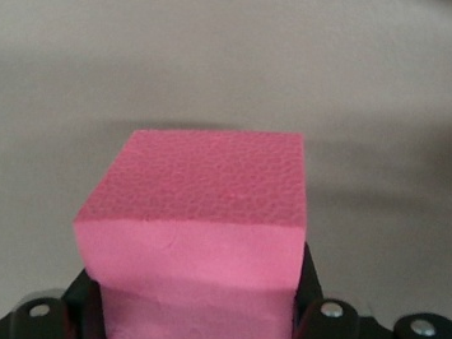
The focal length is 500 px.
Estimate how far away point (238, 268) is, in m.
0.121
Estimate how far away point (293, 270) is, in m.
0.121
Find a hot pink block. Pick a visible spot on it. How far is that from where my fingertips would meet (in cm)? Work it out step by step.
Where the fingertips would meet: pixel (203, 283), depth ≈ 16.4 cm
Hot pink block: pixel (192, 226), depth ≈ 11.8 cm
Forward = object depth - fingertip depth = 11.8 - 16.4 = -4.6 cm
Right of the fingertips ≈ 0.0 cm
Down from the fingertips ≈ -3.1 cm
Distance = √(forward² + right² + down²) = √((-4.6)² + 0.0² + (-3.1)²) = 5.5 cm
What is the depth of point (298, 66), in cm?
21.3
